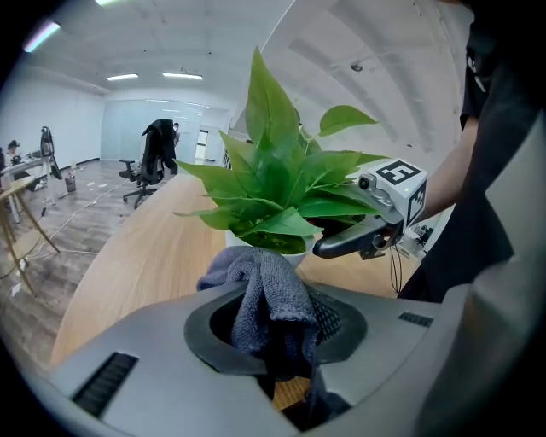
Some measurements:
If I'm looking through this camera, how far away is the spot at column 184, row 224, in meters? 0.267 meters.
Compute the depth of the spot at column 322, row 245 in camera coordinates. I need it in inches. 5.4 inches.
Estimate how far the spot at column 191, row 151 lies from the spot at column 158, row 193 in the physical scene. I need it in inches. 195.1 inches.
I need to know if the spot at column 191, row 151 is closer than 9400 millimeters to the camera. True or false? True.
